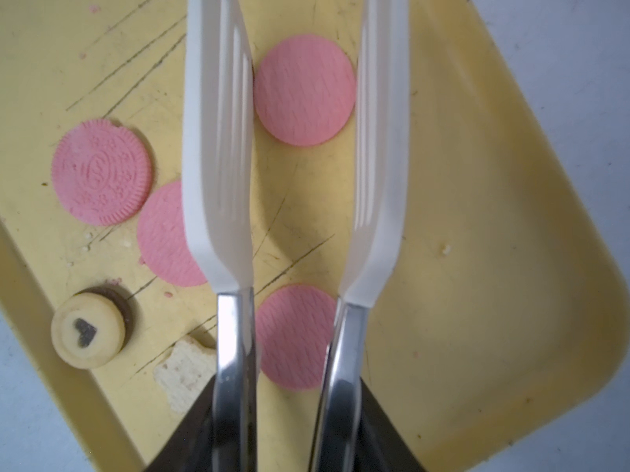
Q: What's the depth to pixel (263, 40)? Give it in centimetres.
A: I'd say 11.2 centimetres.
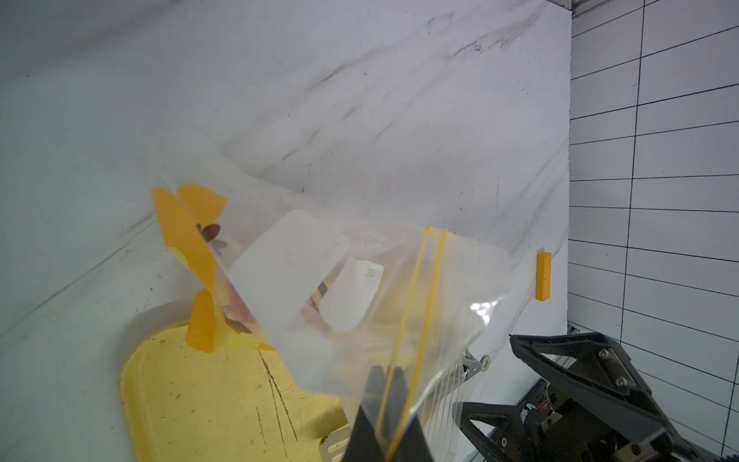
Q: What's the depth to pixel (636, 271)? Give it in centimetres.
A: I'd say 56.3 centimetres.
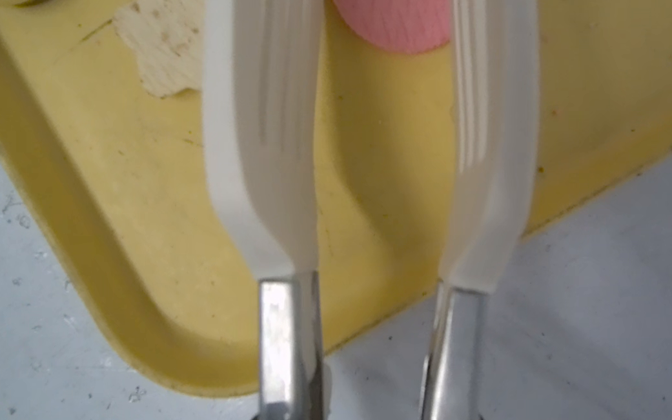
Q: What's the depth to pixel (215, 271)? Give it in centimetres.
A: I'd say 12.7 centimetres.
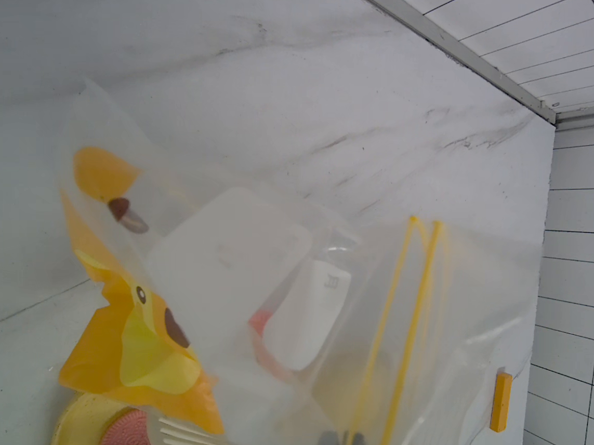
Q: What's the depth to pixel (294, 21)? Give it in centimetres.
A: I'd say 31.1 centimetres.
